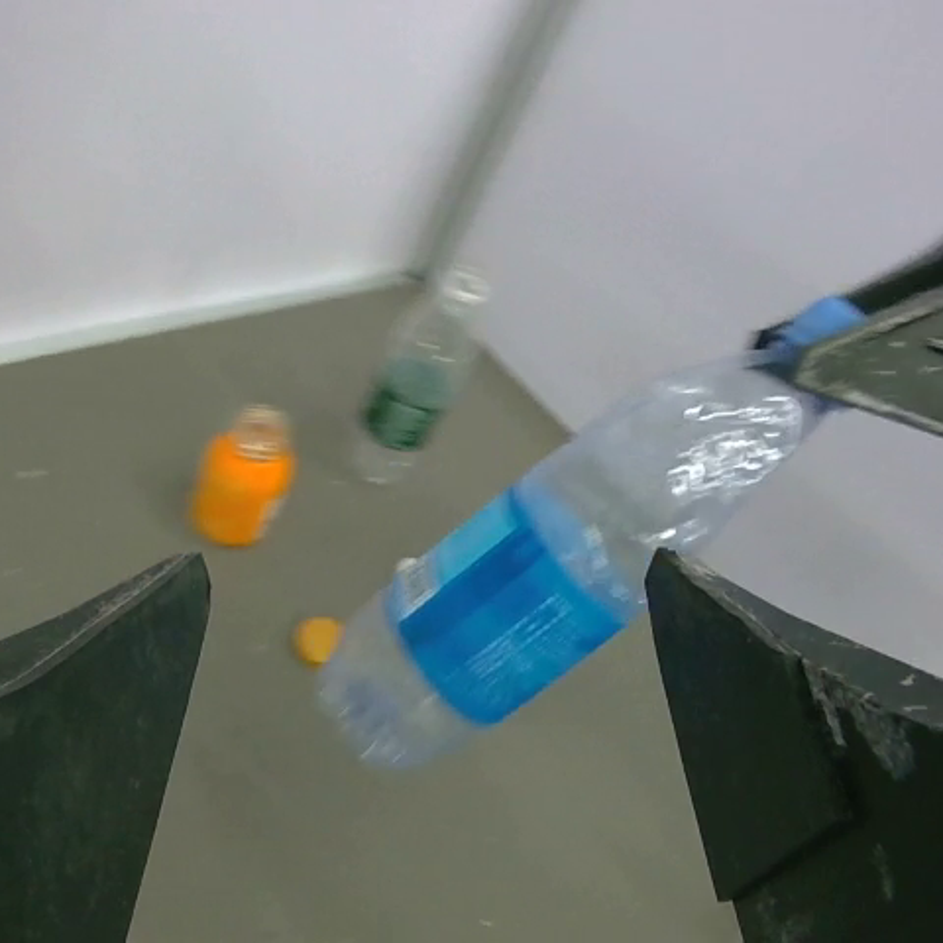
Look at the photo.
Query: In standard pixel coordinates, does the short orange bottle seen at (248, 462) have a larger x-coordinate than the large bottle seen at (484, 619)? Answer in JSON.
Result: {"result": "no"}
Query: Seen from behind a backlit sign showing this photo, does the short orange bottle seen at (248, 462) appear to the right or left of the large bottle seen at (484, 619)? Answer in JSON.
Result: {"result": "right"}
Query: If you crop this photo a little at a time from the top edge, which of the short orange bottle seen at (248, 462) or the large bottle seen at (484, 619) gets cut off first? Answer in JSON.
Result: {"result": "the short orange bottle"}
